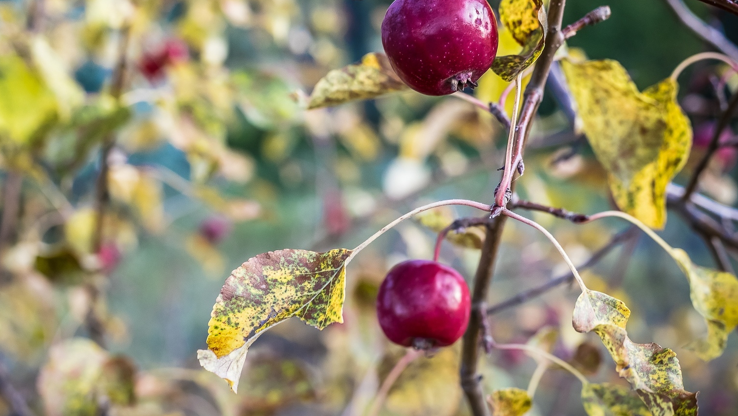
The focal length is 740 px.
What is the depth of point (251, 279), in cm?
19.6
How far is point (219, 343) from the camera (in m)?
0.19
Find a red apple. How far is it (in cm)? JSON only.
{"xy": [439, 36], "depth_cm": 19.2}
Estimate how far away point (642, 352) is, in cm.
19.7
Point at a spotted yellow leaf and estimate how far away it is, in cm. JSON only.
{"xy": [632, 133], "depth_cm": 24.0}
